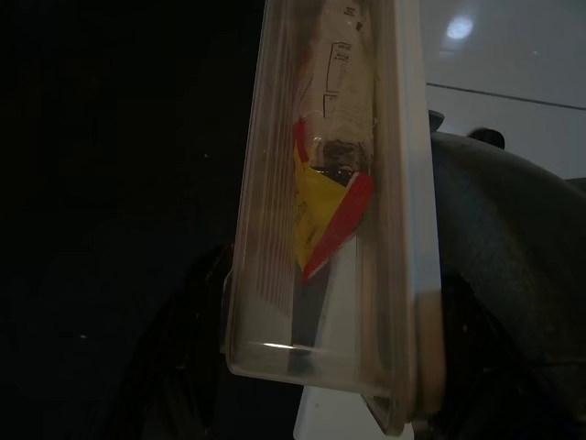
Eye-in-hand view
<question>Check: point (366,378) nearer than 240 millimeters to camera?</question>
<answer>Yes</answer>
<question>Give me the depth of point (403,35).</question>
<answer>In camera coordinates, point (403,35) has a depth of 12 centimeters.</answer>
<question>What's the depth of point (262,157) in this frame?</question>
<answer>From where the picture was taken, point (262,157) is about 13 centimeters away.</answer>
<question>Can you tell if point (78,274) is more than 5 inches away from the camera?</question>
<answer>Yes</answer>
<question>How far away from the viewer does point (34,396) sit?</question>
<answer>The z-distance from the camera to point (34,396) is 27 centimeters.</answer>
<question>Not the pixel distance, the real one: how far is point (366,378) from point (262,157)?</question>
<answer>The estimated distance from point (262,157) to point (366,378) is 8 centimeters.</answer>
